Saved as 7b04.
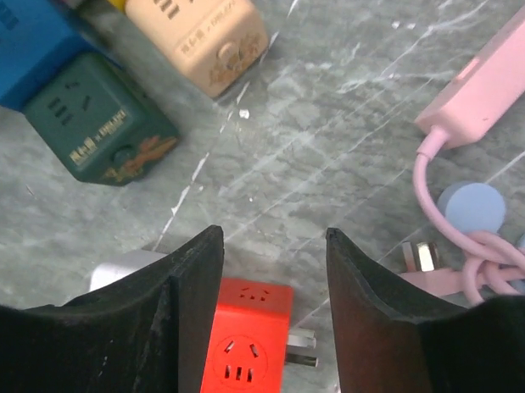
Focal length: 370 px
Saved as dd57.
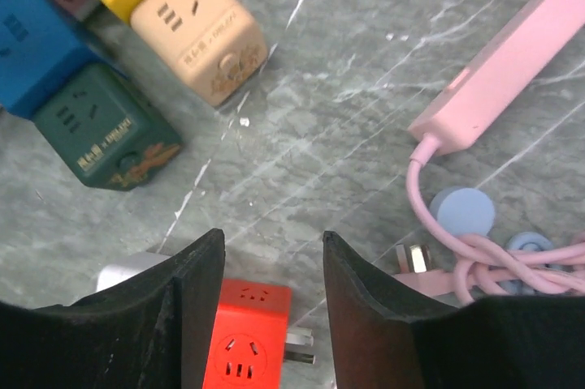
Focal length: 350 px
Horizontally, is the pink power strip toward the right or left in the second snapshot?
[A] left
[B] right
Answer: [B] right
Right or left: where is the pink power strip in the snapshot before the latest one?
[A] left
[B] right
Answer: [B] right
